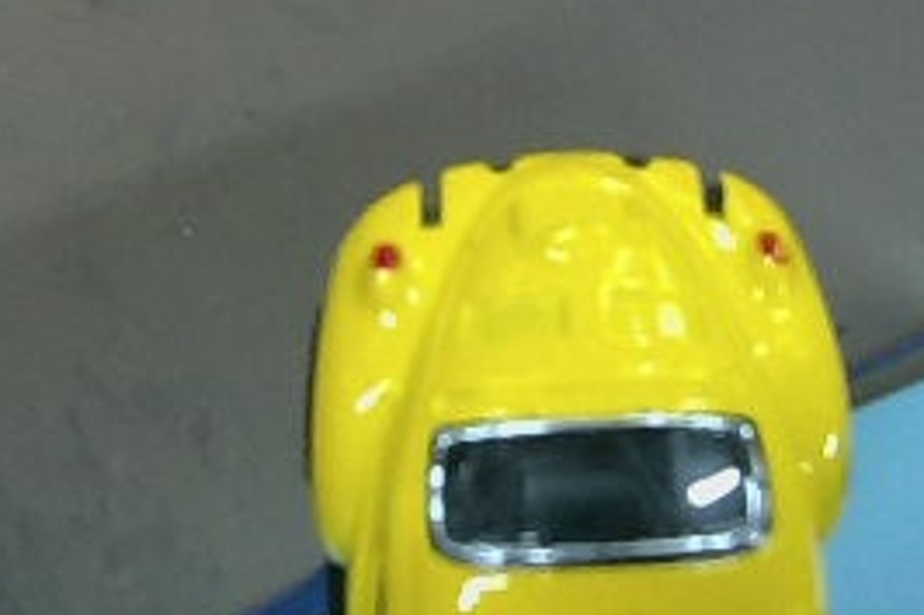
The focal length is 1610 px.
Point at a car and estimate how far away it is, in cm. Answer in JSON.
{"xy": [578, 453], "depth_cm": 13.0}
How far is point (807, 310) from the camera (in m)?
0.14
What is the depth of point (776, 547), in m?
0.13
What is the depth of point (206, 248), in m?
0.28
